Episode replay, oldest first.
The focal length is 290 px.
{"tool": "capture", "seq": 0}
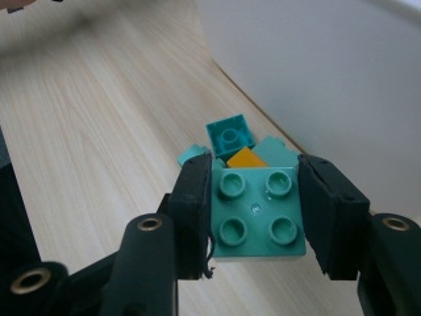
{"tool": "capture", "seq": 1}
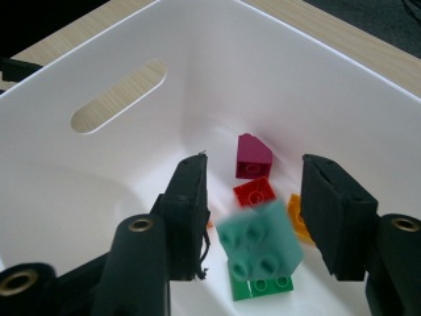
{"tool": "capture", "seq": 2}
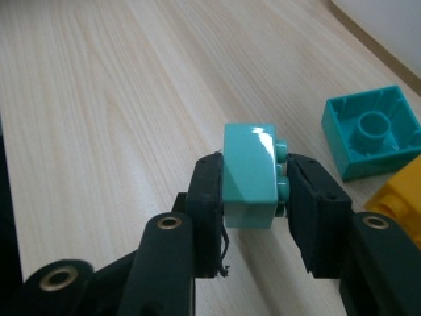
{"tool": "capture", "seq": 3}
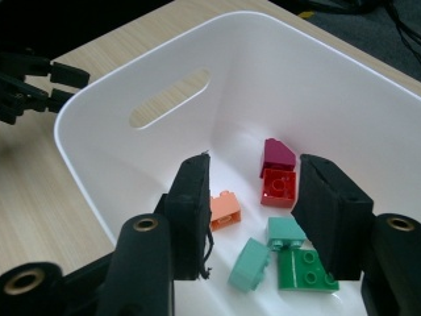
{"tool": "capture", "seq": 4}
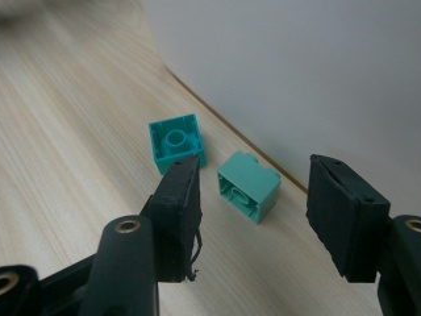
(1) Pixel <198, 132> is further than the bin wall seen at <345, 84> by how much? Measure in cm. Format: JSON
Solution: {"answer_cm": 9.1}
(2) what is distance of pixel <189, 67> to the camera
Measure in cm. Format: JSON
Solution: {"answer_cm": 20.2}
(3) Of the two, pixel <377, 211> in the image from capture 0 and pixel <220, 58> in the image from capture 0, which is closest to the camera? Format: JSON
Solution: {"answer": "pixel <377, 211> in the image from capture 0"}
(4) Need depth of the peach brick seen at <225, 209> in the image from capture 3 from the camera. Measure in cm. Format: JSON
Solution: {"answer_cm": 25.4}
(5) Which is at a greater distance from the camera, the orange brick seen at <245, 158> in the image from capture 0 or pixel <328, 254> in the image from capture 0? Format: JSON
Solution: {"answer": "orange brick seen at <245, 158> in the image from capture 0"}
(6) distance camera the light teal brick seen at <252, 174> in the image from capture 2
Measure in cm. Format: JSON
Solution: {"answer_cm": 9.3}
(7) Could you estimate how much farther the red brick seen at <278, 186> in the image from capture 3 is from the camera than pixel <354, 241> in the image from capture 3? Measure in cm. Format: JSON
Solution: {"answer_cm": 20.6}
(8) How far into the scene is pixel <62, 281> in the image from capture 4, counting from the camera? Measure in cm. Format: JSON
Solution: {"answer_cm": 6.4}
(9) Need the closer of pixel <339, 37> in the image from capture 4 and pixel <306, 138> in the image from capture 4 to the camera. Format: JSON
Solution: {"answer": "pixel <339, 37> in the image from capture 4"}
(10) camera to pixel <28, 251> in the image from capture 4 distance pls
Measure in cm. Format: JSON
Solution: {"answer_cm": 17.7}
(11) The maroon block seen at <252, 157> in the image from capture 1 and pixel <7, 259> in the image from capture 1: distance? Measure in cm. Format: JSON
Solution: {"answer_cm": 18.0}
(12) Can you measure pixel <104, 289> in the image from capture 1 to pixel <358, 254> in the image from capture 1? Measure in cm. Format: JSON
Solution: {"answer_cm": 6.1}
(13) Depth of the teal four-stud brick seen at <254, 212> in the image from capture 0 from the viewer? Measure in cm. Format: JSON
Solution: {"answer_cm": 10.1}
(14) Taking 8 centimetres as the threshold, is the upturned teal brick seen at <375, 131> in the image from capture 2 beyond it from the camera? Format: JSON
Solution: {"answer": true}
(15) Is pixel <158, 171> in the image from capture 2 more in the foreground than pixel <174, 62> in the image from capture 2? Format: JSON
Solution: {"answer": true}
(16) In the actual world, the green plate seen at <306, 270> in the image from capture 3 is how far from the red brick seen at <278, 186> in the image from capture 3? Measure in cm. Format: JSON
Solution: {"answer_cm": 8.1}
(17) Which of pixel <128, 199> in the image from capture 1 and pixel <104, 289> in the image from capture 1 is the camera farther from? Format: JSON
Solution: {"answer": "pixel <128, 199> in the image from capture 1"}
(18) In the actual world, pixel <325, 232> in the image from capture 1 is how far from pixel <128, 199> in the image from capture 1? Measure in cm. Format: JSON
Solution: {"answer_cm": 23.0}
